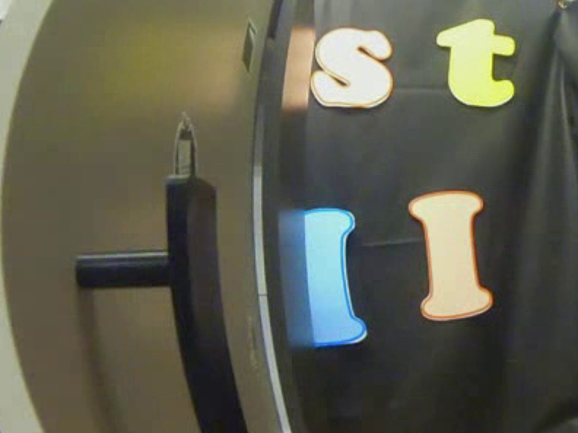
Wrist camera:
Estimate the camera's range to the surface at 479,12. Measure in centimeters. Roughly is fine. roughly 106 cm
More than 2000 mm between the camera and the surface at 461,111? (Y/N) N
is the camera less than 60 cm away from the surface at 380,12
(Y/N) N
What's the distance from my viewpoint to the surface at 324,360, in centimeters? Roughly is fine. roughly 87 cm
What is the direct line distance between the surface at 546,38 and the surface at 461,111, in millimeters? roughly 382 mm
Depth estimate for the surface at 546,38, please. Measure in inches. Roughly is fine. roughly 41 in
